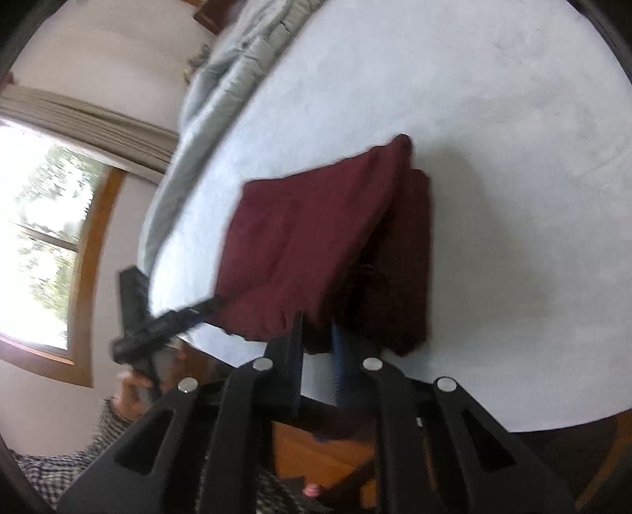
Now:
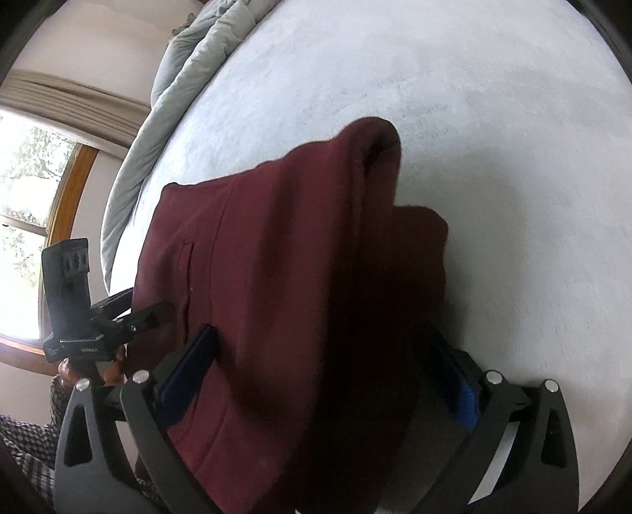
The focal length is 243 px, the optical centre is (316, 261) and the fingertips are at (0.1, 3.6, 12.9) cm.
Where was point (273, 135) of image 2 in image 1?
[328, 149]
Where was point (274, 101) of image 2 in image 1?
[323, 127]
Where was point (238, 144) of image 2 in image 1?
[296, 158]
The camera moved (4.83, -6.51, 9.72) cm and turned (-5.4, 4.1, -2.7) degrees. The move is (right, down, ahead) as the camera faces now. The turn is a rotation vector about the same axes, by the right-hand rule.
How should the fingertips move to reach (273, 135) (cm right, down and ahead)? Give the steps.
In image 1: (328, 149)
Lens distortion: too large to triangulate
Estimated depth ≈ 22.7 cm
Right of the camera ≈ -4.5 cm
Down from the camera ≈ -13.2 cm
From the fingertips = (right, down, depth) − fingertips = (-4.5, -13.2, 22.7) − (0.1, 3.6, 12.9) = (-4.6, -16.8, 9.8) cm
Would closing now pinch that exact spot? no
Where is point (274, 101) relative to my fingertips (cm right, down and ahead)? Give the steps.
In image 1: (323, 127)
Lens distortion: too large to triangulate
Estimated depth ≈ 25.0 cm
Right of the camera ≈ -5.2 cm
Down from the camera ≈ -19.9 cm
From the fingertips = (right, down, depth) − fingertips = (-5.2, -19.9, 25.0) − (0.1, 3.6, 12.9) = (-5.3, -23.5, 12.1) cm
Would closing now pinch that exact spot? no
